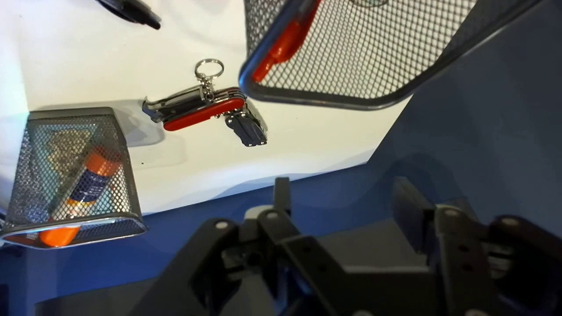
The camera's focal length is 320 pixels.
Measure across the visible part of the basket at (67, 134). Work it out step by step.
Real size ≈ 14.0 cm
Edges: (63, 109), (74, 245)
Size in pixels = √((74 - 63)² + (245 - 109)²) = 136 px
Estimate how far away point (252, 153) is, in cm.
50.0
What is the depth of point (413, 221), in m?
0.143
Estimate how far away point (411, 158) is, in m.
0.690
